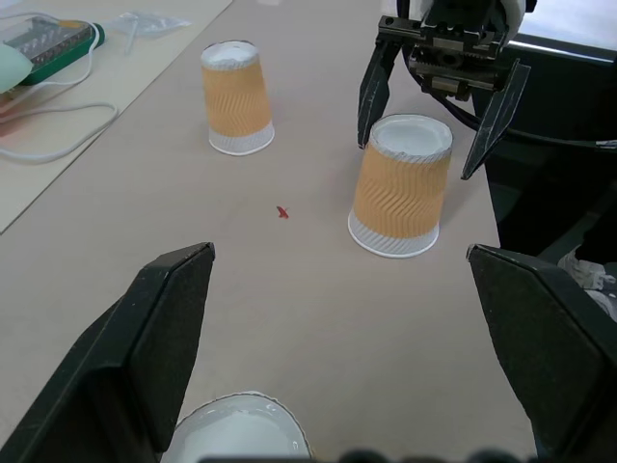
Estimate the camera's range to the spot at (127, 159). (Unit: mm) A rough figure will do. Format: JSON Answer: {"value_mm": 361}
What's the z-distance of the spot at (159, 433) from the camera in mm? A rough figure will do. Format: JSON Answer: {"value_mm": 67}
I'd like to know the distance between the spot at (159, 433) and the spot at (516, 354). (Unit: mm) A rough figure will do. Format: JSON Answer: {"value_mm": 73}
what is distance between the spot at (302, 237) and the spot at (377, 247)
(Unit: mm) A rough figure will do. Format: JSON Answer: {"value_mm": 58}
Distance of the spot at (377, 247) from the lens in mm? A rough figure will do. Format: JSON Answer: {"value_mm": 286}
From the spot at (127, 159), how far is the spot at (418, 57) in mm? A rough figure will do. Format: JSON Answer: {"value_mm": 273}
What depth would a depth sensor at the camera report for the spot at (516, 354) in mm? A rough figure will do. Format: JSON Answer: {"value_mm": 81}
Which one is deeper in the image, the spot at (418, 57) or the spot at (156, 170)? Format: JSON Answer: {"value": "spot at (156, 170)"}
